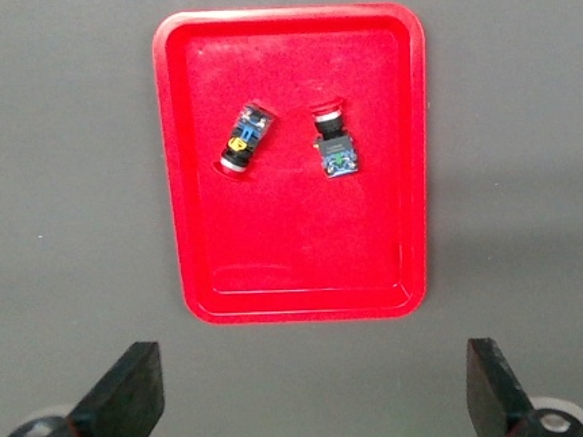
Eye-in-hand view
> Whether the red tray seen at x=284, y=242 is to the gripper's right.
Options: No | Yes
No
> What is the projected distance from the fingertips to the red tray along the approach direction?
Options: 14.4 centimeters | 24.5 centimeters | 8.5 centimeters | 41.7 centimeters
41.7 centimeters
